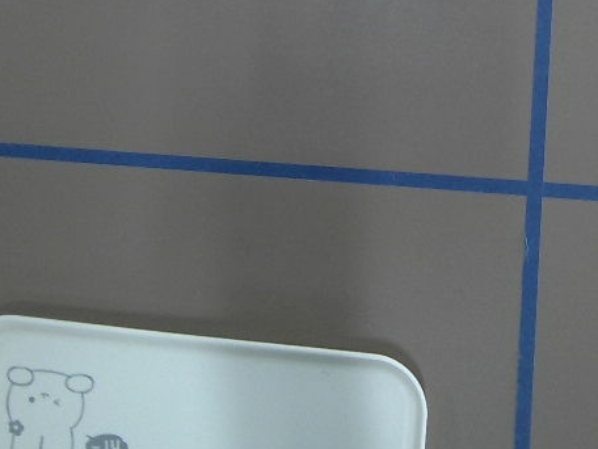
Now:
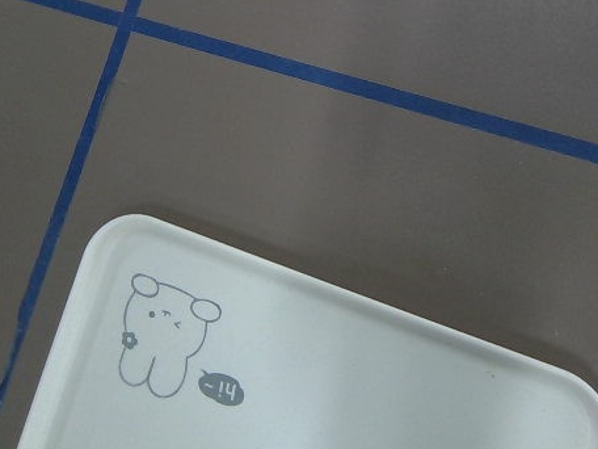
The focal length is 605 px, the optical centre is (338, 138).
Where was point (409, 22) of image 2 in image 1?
[205, 100]
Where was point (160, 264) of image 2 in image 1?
[31, 354]
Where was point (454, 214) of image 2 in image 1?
[271, 250]
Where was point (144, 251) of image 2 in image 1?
[14, 346]
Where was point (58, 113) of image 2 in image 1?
out of view
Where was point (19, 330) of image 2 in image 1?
out of view
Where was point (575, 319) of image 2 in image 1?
[380, 311]
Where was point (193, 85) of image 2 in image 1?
[29, 190]
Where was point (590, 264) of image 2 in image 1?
[383, 265]
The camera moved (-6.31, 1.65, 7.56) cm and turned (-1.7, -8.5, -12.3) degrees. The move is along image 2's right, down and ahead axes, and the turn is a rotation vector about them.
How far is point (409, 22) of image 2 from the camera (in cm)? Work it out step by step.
Same point in image 1: (205, 100)
Lens distortion: small
Without the rotation = (205, 100) rotated by (1.7, 8.5, 12.3) degrees = (309, 65)
Parallax in x = 309 - 409 = -100 px
Pixels from centre = 309 - 338 = -29 px
Depth = (focal length × move right - pixels from centre × move ahead) / parallax = (605 × (-6.31) - (-29) × 7.56) / (-100) = (-3817.55 - (-219.24)) / (-100) = -3598.31 / (-100) = 36.0 cm
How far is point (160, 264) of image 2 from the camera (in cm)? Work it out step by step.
Same point in image 1: (31, 354)
Lens distortion: small
Without the rotation = (31, 354) rotated by (1.7, 8.5, 12.3) degrees = (105, 265)
Parallax in x = 105 - 160 = -55 px
Pixels from centre = 105 - 338 = -233 px
Depth = (focal length × move right - pixels from centre × move ahead) / parallax = (605 × (-6.31) - (-233) × 7.56) / (-55) = (-3817.55 - (-1761.48)) / (-55) = -2056.07 / (-55) = 37.4 cm
